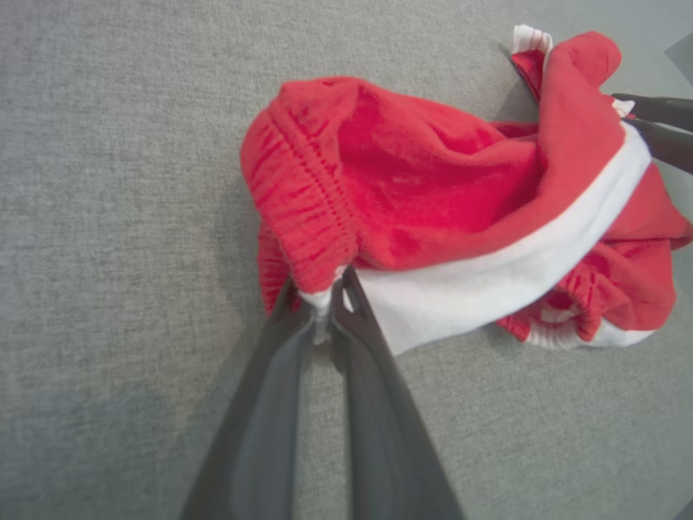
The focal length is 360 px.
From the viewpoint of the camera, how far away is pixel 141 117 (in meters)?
0.108

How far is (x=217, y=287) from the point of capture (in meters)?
0.105

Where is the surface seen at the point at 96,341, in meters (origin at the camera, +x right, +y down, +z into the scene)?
(-0.067, 0.022, 0.087)

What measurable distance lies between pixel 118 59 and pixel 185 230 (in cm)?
6.6

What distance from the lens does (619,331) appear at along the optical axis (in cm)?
16.8

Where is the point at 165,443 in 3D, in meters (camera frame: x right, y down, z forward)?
(-0.048, 0.049, 0.090)

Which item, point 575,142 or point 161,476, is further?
point 575,142

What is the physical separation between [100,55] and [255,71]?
0.055m

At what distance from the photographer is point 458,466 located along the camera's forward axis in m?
0.133

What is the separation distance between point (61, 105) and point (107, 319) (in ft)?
0.227

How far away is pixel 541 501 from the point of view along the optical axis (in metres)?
0.151

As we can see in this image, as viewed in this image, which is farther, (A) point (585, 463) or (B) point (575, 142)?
(A) point (585, 463)

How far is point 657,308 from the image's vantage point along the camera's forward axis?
0.180 metres

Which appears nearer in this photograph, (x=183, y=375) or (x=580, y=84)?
(x=183, y=375)

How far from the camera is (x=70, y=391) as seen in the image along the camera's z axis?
0.082 meters

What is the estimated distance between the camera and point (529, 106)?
220mm

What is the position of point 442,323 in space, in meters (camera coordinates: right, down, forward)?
(0.028, 0.019, 0.109)

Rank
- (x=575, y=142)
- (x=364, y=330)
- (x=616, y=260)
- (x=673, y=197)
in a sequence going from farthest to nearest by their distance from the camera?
(x=673, y=197) → (x=616, y=260) → (x=575, y=142) → (x=364, y=330)

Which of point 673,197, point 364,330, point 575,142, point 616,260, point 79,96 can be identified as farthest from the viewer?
point 673,197

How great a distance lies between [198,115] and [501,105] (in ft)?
0.552

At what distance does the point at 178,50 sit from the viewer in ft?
0.398

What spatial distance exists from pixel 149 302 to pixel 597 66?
0.274 meters

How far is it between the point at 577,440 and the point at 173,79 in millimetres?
225
